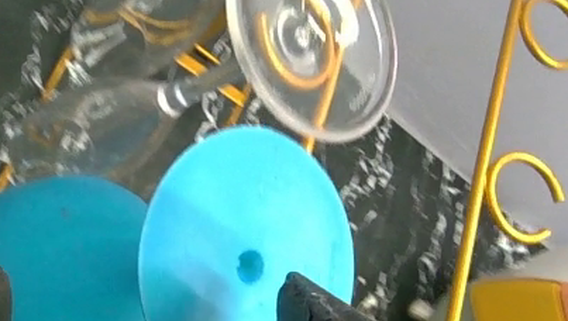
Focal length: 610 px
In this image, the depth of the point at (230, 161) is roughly 166 millimetres.
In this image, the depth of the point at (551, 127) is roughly 718 millimetres.
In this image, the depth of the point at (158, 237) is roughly 147 millimetres.
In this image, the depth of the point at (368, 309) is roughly 677 millimetres.
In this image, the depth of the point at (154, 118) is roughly 261 millimetres.
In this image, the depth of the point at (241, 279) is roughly 164 millimetres.
